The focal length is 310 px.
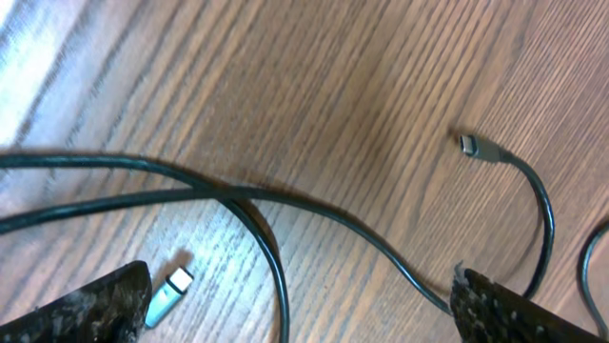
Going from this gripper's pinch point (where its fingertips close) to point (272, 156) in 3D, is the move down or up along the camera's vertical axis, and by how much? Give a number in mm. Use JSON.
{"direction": "up", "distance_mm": 41}

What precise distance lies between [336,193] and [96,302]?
0.102 metres

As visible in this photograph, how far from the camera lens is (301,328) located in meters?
0.163

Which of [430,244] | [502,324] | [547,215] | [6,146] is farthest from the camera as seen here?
[547,215]

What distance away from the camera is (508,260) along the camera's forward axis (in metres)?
0.199

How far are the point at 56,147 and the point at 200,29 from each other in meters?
0.066

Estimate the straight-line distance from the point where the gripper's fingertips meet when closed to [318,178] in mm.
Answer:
57

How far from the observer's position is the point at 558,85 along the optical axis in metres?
0.173

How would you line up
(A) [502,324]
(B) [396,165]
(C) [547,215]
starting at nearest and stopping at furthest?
(A) [502,324] → (B) [396,165] → (C) [547,215]

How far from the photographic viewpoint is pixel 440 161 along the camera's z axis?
0.530 ft

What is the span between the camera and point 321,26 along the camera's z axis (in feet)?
0.412

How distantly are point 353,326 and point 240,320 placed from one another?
6.5 cm

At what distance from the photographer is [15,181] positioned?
0.108 m

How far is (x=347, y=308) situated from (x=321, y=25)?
0.142 m

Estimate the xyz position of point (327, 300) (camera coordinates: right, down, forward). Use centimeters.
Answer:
(1.2, 6.8, 16.3)

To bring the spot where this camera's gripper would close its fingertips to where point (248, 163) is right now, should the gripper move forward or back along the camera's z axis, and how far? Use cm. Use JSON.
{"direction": "forward", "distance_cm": 3.6}

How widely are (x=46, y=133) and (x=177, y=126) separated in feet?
0.142

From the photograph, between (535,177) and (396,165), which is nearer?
(396,165)

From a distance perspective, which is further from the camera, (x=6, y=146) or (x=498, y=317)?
(x=6, y=146)

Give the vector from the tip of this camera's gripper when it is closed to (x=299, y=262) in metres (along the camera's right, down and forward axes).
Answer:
(-0.002, 0.010, 0.056)

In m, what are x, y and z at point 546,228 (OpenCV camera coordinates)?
(0.157, 0.036, 0.199)

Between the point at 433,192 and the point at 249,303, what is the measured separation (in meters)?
0.110

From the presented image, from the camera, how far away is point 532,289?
0.686ft

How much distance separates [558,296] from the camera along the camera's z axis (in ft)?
0.746

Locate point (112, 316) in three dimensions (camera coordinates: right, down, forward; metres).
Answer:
(-0.049, 0.037, 0.078)

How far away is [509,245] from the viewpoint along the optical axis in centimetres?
19.6

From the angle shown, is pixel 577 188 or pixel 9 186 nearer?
pixel 9 186
